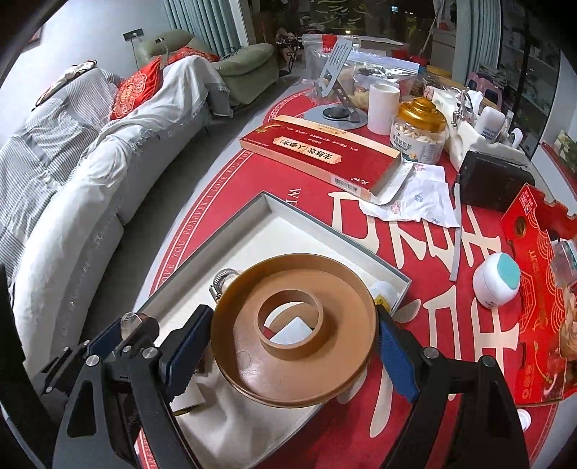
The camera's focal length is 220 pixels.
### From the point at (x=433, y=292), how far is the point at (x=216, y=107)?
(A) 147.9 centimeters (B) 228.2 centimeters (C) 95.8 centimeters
A

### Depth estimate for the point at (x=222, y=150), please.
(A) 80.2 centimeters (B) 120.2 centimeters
B

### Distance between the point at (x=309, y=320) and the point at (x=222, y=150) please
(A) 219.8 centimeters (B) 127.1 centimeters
B

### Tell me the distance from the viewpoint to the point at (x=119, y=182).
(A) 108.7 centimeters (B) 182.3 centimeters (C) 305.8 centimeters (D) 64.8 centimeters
D

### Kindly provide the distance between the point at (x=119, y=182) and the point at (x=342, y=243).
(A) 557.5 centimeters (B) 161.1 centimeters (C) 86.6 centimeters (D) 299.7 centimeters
C

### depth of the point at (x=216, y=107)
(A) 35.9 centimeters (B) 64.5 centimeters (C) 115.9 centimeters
C

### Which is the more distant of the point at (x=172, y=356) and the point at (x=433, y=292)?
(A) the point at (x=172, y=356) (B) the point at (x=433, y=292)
B

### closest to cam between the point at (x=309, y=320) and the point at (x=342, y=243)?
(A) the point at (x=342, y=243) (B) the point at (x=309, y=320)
B

